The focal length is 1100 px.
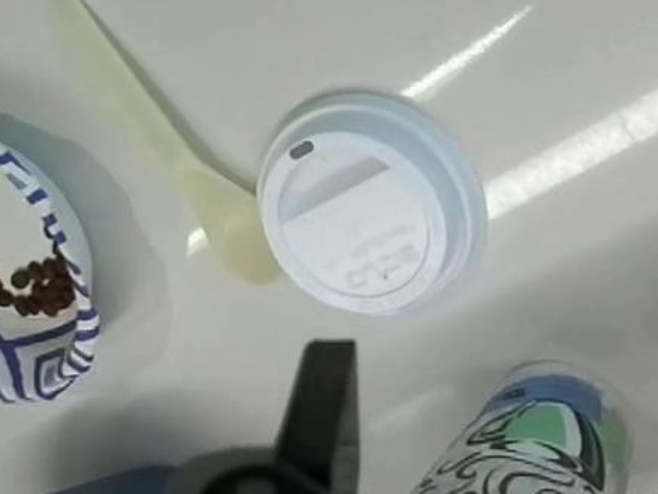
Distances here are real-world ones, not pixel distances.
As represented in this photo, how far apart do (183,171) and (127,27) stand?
0.204 ft

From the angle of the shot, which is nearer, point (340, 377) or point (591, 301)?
point (340, 377)

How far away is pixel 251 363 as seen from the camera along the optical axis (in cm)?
51.5

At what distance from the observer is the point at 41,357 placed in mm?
545

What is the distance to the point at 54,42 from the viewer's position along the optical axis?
47.7cm

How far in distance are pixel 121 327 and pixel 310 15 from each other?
0.203m

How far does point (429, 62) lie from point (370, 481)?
0.216m

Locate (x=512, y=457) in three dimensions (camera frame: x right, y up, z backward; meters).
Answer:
(0.063, -0.072, -0.372)

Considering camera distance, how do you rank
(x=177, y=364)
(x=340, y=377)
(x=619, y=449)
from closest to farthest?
(x=340, y=377) → (x=619, y=449) → (x=177, y=364)

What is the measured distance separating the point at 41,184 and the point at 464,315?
184 mm

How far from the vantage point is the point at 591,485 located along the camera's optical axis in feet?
1.230

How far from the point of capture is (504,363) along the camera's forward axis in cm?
45.0

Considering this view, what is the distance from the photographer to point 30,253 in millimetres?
545

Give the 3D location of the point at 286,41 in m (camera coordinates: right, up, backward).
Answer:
(-0.016, 0.079, -0.423)

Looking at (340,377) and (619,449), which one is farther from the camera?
(619,449)

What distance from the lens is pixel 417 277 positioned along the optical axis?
423 mm

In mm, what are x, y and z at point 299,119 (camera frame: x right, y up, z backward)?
(-10, 49, -425)

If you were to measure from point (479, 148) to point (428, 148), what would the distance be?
1.9 cm

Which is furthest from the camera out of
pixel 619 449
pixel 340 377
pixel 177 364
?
pixel 177 364

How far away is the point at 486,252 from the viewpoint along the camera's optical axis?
0.428 meters

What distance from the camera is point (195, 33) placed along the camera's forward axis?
17.37 inches

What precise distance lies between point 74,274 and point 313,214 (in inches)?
4.67
